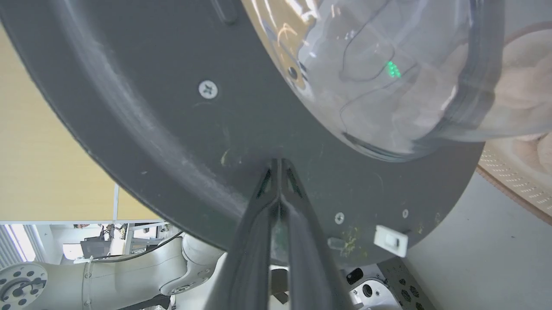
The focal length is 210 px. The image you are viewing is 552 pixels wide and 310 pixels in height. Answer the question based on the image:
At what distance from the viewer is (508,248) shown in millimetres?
386

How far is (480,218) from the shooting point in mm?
433

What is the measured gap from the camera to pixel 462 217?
45.5cm

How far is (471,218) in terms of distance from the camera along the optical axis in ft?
1.46

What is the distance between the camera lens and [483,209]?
1.428ft

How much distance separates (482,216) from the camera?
1.420ft
